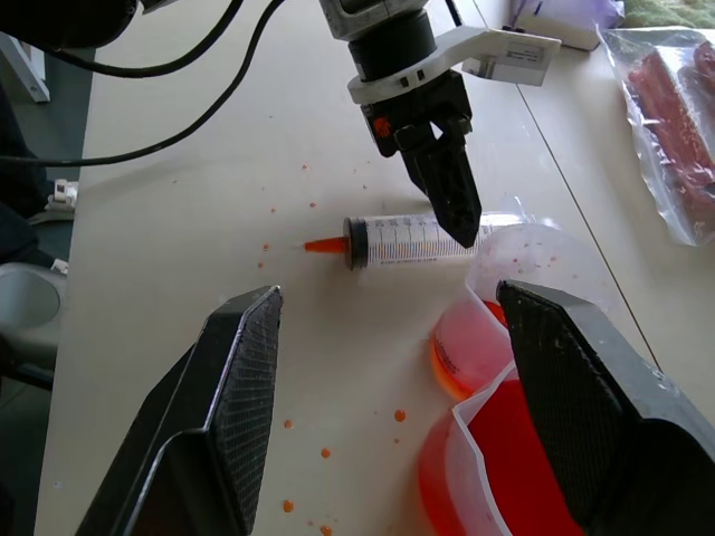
Pixel x=423, y=84 — depth?
Answer:
About 222 mm
what is distance of pixel x=393, y=249 to the camera
Answer:
About 285 mm
What depth would a depth sensor at the camera report for pixel x=255, y=302?
Answer:
About 84 mm
What depth would a depth sensor at the camera report for pixel x=591, y=69?
Answer:
About 435 mm
Depth of pixel x=344, y=225 from the viewer?
Answer:
About 296 mm
Find the distance between pixel x=203, y=382 and the camera.
Answer:
About 64 mm
